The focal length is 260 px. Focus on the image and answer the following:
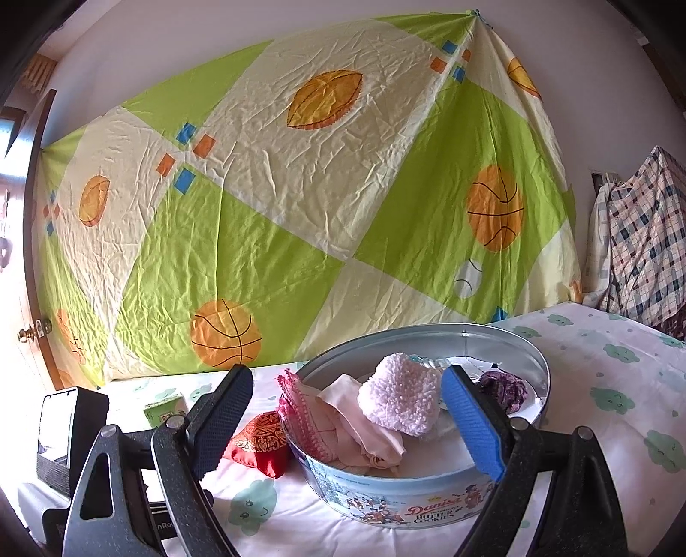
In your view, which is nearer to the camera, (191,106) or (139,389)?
(191,106)

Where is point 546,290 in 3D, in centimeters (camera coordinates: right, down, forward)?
(43.1, -0.9, 44.7)

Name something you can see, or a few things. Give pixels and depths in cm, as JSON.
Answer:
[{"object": "pale pink cloth", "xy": [360, 429], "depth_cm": 19.9}, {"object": "cookie tin", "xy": [386, 506], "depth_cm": 12.7}, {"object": "fluffy pink cloth", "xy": [401, 396], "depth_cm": 20.5}]

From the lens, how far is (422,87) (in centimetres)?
36.4

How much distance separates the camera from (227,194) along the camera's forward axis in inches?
15.32

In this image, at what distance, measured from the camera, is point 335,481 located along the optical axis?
13.9 centimetres

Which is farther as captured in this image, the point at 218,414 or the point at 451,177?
the point at 451,177

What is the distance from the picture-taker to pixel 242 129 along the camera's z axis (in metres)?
0.368

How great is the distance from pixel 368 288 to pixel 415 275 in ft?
0.289

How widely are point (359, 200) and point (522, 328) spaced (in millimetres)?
369

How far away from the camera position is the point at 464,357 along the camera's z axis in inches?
13.37

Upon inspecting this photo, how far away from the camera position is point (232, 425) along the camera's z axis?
0.085 metres

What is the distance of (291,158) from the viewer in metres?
0.384

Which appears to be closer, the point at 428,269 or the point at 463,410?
the point at 463,410

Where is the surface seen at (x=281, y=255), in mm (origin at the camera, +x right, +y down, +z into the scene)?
(-105, -65, 415)

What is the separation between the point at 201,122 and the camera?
1.179 feet

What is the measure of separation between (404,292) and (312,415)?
0.990 feet

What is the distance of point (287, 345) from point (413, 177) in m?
0.375
